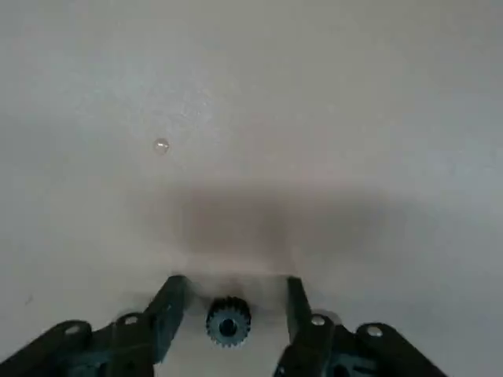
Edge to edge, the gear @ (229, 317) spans 0.021 metres.
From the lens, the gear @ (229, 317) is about 0.144 metres away.
